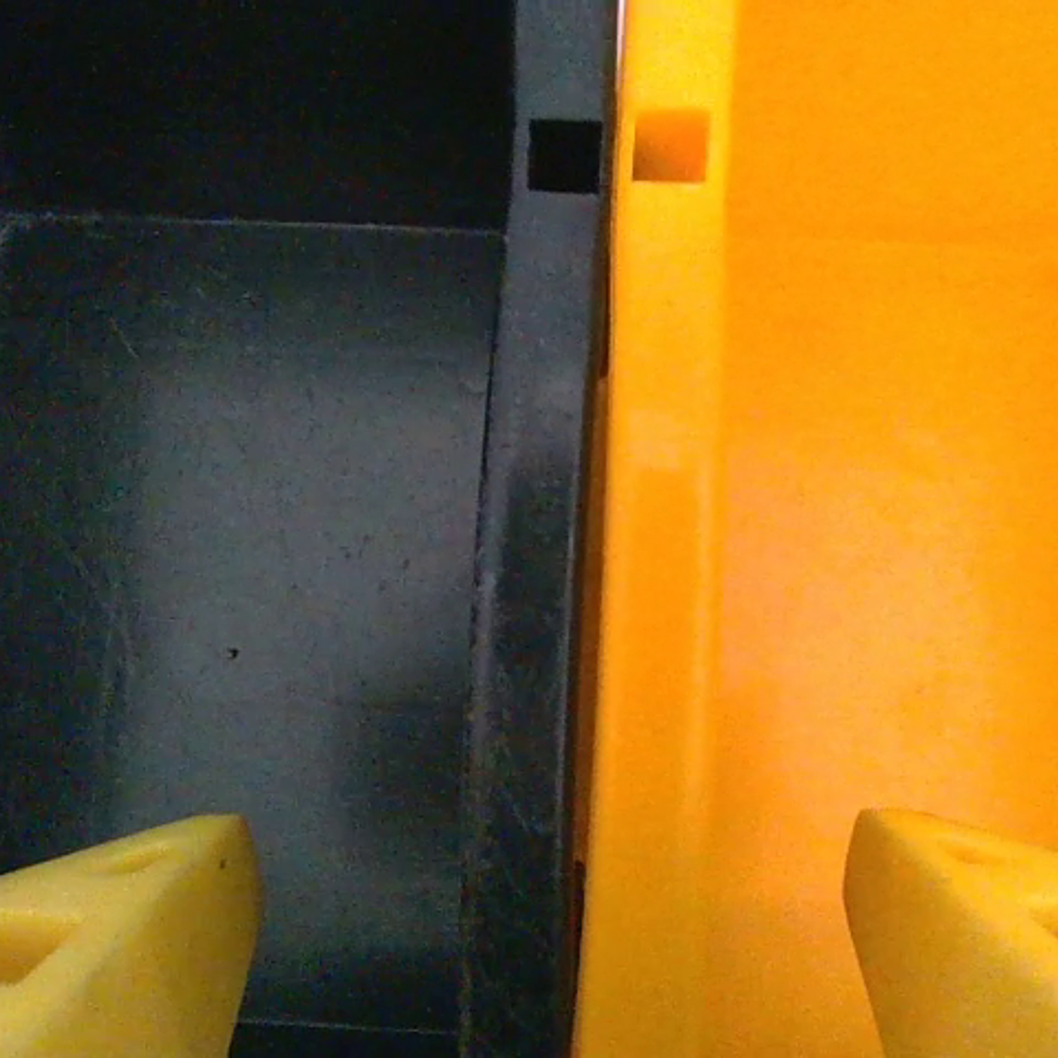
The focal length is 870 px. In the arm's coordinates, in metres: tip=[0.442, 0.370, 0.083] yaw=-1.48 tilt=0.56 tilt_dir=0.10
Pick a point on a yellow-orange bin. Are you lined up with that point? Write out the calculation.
Yellow-orange bin: at (944, 554)
Going straight down, the gripper lands at: (550, 858)
Offset right in the picture ≈ 0.069 m
Offset up in the picture ≈ 0.036 m
Picture right, in the arm's axes = (cos(yaw), sin(yaw)) = (cos(-1.48), sin(-1.48)) = (0.091, -0.996)
Picture up, in the arm's axes = (-sin(yaw), cos(yaw)) = (0.996, 0.091)
Move = offset right * picture right + offset up * picture up = 0.069 * (0.091, -0.996) + 0.036 * (0.996, 0.091) = (0.042, -0.065) m
New position = tip + move = (0.442, 0.370) + (0.042, -0.065) = (0.484, 0.305) m
Length of the move = sqrt(0.042^2 + (-0.065)^2) = 0.077 m
Lined up (within 0.02 m)? 0.077 >= 0.02, so no
